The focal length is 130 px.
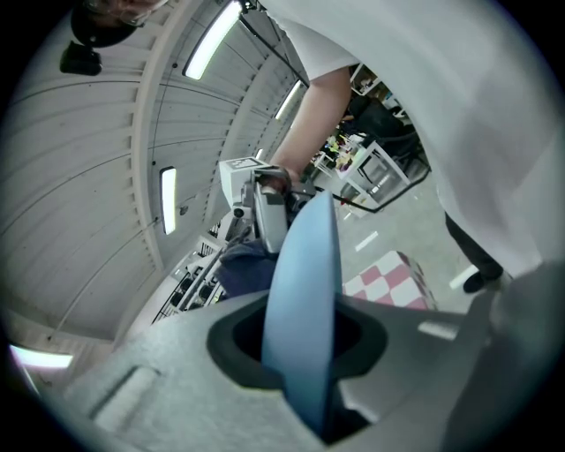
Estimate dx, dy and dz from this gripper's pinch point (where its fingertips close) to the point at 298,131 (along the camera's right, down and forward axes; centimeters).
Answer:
(1.2, -24.9, 13.6)

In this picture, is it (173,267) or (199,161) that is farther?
(173,267)

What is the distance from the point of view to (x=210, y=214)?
3.550m

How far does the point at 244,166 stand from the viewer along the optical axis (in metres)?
0.193

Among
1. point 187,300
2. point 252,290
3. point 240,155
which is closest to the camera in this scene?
point 252,290

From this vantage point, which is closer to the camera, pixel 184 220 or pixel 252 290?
pixel 252 290

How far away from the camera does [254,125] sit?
10.462 ft

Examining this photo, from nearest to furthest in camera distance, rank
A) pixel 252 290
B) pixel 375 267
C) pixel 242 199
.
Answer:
pixel 252 290 < pixel 242 199 < pixel 375 267

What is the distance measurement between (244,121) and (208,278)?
3.728 m

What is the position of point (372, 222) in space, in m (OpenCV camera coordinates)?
(1.214, -0.021, 1.780)

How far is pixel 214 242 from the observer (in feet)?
11.259

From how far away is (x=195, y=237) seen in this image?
3.204 metres

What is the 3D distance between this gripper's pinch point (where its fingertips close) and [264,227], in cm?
6.9

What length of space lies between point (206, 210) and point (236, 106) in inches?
110.70

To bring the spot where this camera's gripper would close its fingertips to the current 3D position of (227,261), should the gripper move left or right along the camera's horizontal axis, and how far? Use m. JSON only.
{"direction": "left", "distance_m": 0.067}

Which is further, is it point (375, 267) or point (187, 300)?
point (187, 300)

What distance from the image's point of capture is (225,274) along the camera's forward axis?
0.366 ft

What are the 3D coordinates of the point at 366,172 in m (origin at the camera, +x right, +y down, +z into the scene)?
(1.673, -1.123, 2.549)

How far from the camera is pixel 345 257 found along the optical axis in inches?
75.67

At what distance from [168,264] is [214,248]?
127.6 cm

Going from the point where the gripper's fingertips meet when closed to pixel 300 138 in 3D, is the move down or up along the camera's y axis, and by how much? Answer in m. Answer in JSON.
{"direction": "up", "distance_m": 0.233}

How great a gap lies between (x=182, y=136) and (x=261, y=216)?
7.888ft

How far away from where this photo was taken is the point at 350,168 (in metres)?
1.436

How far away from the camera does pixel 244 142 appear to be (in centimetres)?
328.4

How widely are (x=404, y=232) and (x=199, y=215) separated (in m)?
4.308

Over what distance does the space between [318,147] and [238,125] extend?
3278 millimetres

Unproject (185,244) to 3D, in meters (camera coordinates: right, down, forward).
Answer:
(-2.696, 0.539, 2.940)
